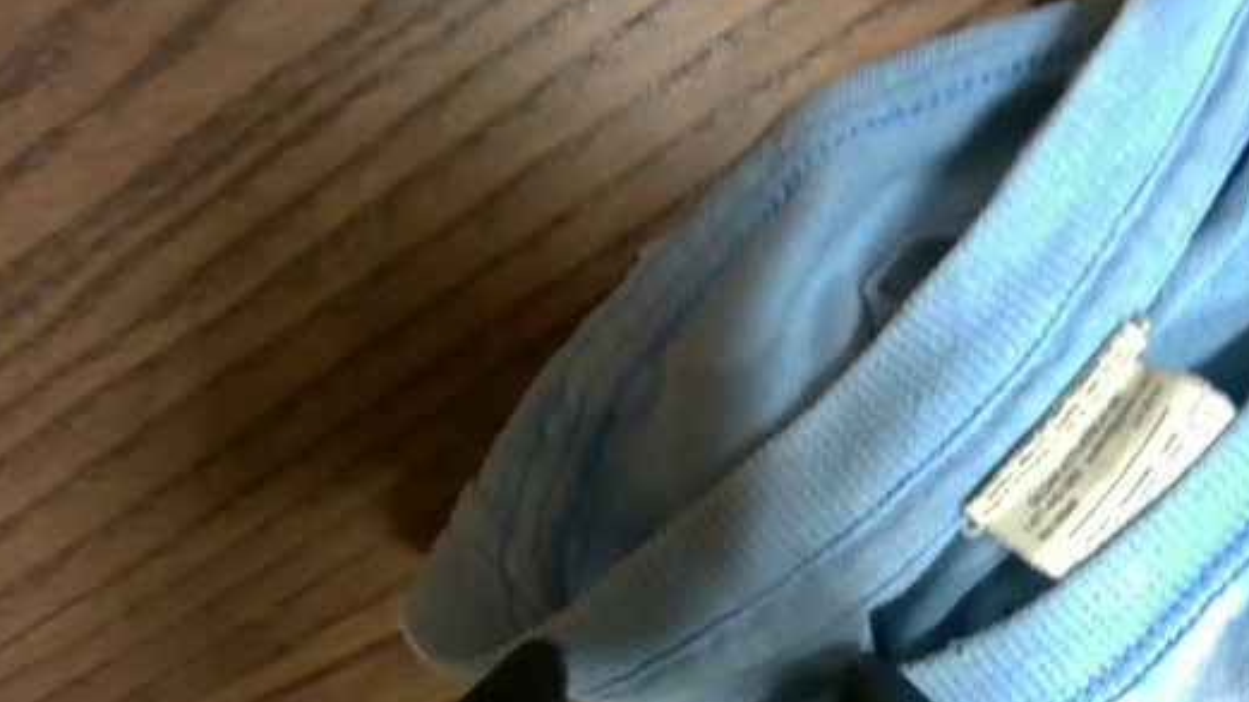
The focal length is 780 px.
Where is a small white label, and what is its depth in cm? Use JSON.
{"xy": [1139, 418], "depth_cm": 9.2}
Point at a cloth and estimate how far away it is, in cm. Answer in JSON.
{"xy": [1171, 152], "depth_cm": 9.2}
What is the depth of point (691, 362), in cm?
10.5
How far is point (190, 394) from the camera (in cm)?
11.3
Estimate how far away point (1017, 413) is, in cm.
9.3
